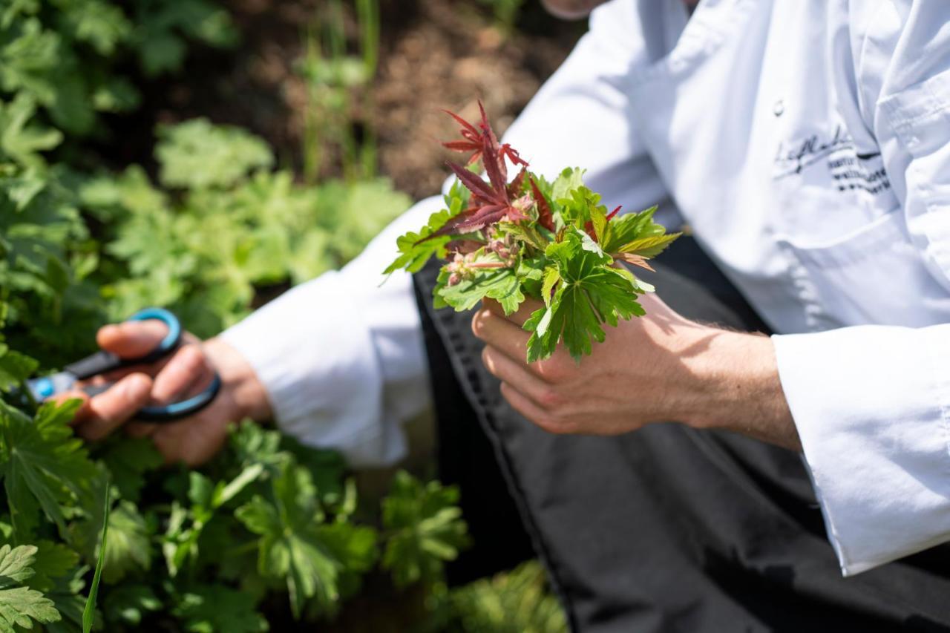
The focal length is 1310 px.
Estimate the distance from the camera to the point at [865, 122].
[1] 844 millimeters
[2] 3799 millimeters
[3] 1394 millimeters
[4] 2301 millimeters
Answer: 1
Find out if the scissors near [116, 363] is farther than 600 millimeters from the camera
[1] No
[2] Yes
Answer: 2
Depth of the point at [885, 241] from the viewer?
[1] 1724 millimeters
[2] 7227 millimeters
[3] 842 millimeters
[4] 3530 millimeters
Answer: 3
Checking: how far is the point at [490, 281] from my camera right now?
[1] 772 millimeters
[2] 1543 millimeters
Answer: 1
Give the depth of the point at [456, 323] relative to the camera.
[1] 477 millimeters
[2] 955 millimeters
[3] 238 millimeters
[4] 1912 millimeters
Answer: 2
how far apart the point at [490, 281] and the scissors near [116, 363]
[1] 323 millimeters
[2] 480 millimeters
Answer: 1
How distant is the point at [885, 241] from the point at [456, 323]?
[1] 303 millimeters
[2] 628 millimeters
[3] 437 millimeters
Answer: 1
